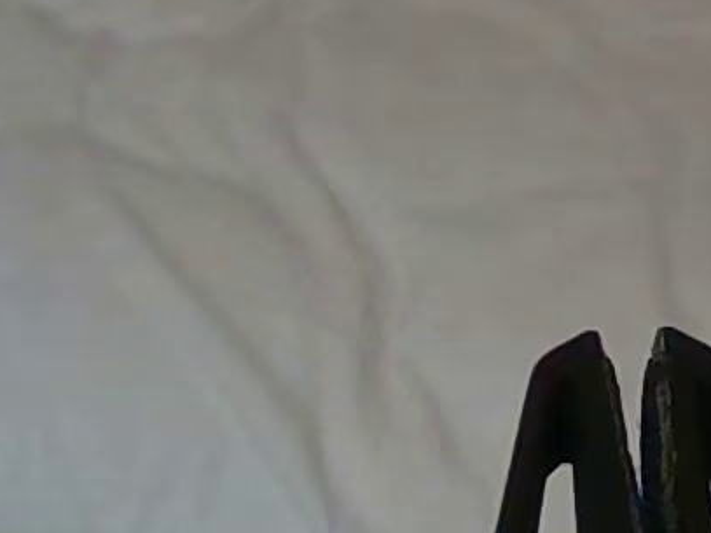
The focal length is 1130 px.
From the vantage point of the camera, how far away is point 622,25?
1.660 ft

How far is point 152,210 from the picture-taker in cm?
42.3

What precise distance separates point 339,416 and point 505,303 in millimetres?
67

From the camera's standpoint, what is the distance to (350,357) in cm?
35.9

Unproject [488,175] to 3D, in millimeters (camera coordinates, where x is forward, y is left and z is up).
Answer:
(421, -50, 33)

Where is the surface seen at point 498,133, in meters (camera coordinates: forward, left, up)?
(0.444, -0.057, 0.051)

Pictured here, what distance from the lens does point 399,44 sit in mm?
505

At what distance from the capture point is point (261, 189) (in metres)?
0.428

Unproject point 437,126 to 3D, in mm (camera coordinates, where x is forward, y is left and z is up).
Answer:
(450, -34, 54)

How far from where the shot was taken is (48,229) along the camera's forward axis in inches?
16.45

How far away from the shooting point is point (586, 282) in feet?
1.212

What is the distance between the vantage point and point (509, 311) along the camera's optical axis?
1.196ft

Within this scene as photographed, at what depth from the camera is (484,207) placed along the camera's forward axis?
0.406 metres
